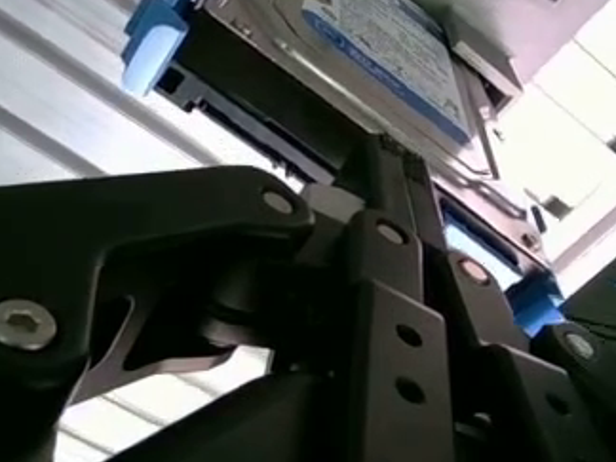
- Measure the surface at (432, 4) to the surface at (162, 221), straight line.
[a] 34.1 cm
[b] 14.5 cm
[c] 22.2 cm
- c
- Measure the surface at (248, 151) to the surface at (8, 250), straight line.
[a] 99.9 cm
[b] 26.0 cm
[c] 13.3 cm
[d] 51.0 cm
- b
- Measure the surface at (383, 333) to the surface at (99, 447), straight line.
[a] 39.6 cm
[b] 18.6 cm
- a
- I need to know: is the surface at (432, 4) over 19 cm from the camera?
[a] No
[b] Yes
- b
